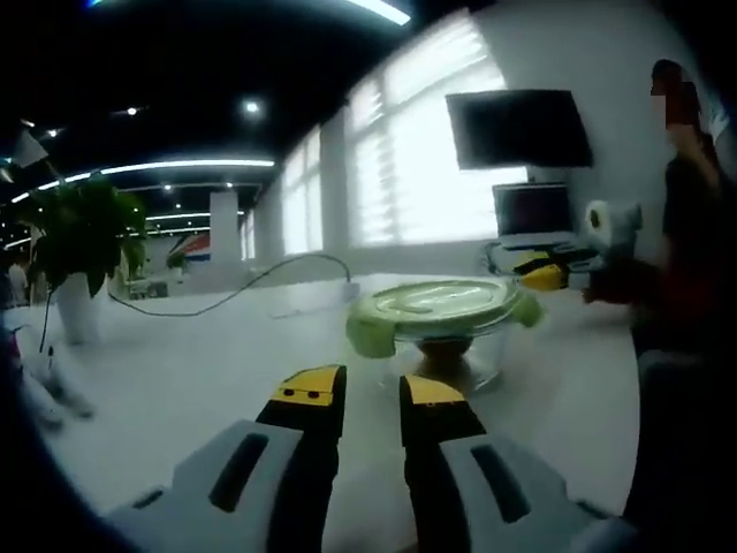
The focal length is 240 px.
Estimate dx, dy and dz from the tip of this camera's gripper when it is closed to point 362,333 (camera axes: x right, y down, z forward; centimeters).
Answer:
(-0.9, -0.1, 5.4)

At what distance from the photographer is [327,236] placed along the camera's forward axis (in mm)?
2822

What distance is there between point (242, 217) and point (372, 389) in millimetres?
6356

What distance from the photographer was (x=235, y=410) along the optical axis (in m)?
0.151

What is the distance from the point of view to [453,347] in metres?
0.227

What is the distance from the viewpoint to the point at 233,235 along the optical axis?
4497mm

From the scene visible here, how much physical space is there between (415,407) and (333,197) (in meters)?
2.780

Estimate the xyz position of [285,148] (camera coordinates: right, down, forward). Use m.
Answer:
(-1.667, -2.149, 3.810)

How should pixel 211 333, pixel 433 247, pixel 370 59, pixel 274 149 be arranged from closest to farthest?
pixel 211 333, pixel 433 247, pixel 370 59, pixel 274 149

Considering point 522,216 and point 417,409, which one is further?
point 522,216

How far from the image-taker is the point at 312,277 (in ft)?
10.081

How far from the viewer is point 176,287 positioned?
80.78 inches

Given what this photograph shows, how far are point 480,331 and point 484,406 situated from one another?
0.062 meters

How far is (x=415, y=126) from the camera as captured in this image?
1.662m

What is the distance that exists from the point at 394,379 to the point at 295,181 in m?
3.947

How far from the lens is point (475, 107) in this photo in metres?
0.810

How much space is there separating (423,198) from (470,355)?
1560mm

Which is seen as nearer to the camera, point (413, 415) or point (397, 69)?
point (413, 415)

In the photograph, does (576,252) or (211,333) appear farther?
(211,333)

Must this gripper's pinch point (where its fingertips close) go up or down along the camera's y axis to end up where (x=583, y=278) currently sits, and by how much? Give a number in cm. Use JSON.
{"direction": "up", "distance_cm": 3.7}

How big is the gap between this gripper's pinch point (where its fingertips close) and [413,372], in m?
0.121

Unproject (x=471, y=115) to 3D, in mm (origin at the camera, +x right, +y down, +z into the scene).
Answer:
(395, -633, 822)

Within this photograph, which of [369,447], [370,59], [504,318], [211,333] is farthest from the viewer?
[370,59]

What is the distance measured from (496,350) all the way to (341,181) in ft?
8.433

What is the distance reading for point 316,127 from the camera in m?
3.021

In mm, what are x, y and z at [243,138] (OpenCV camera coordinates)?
(-2159, -2069, 3106)

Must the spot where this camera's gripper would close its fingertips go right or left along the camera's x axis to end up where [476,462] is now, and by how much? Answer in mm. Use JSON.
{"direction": "right", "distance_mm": 29}
